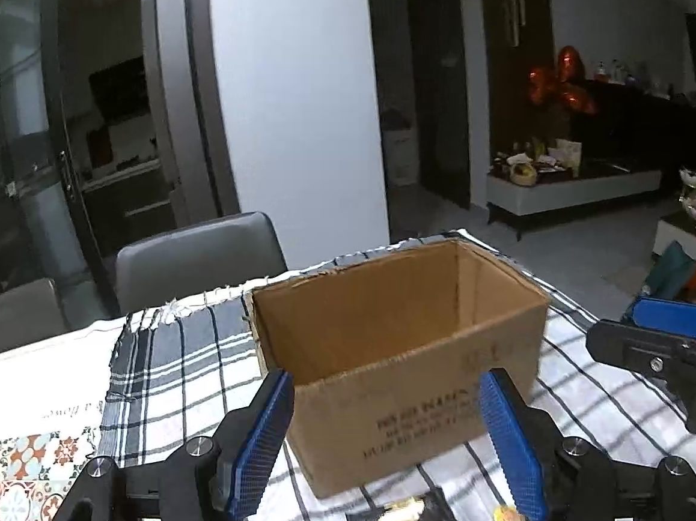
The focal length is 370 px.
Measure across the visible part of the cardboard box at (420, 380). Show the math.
True span ≈ 20.0 cm
Endpoints: (378, 258), (445, 450)
Apparent span = √((445 − 378)² + (450 − 258)²) = 203 px
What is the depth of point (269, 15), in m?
1.03
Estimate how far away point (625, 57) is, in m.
2.46
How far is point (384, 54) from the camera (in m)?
3.15
